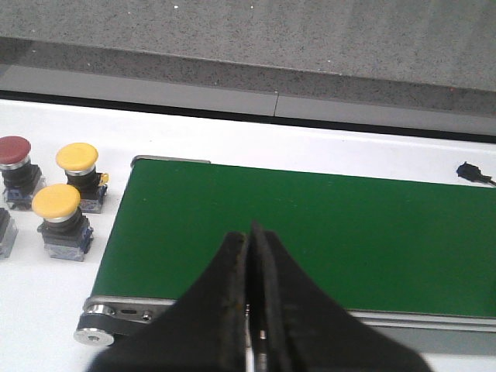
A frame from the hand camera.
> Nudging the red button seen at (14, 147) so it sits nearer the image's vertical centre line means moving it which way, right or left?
Right.
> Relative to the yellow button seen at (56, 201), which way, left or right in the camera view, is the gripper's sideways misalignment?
Right.
